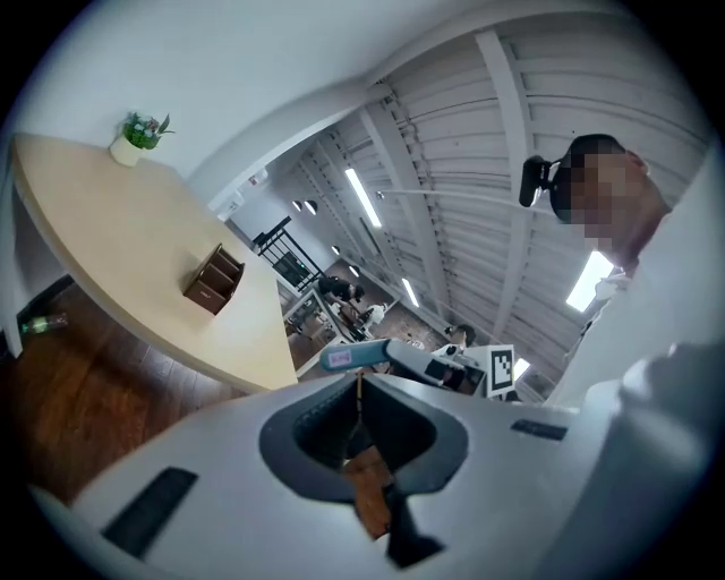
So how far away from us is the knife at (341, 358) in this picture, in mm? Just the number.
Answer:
185
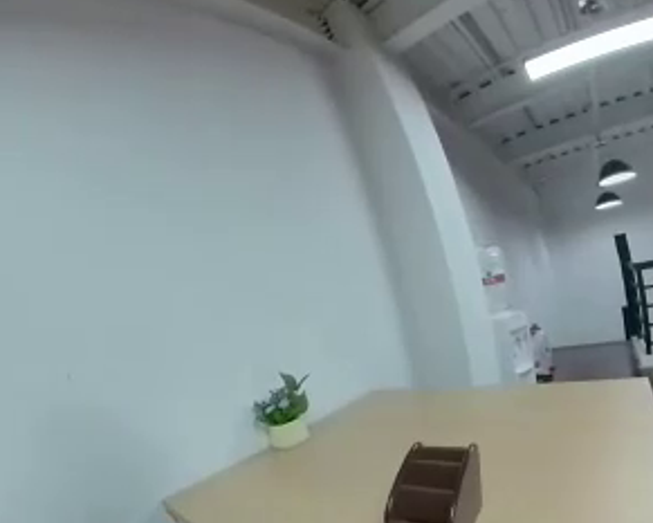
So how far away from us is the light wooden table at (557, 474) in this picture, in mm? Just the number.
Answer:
478
